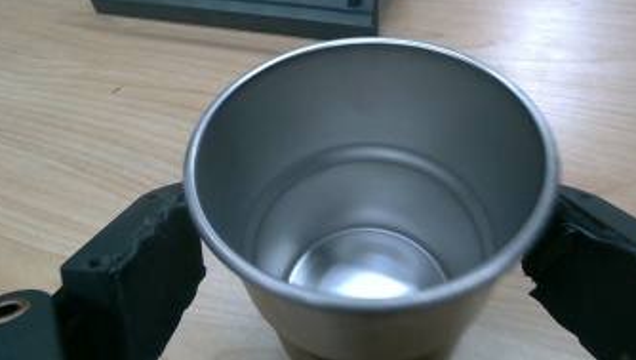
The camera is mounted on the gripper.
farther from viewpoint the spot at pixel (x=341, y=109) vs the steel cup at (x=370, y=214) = The steel cup at (x=370, y=214).
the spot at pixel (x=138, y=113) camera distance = 0.239 m.
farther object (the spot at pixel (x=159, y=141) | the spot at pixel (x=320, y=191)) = The spot at pixel (x=159, y=141).
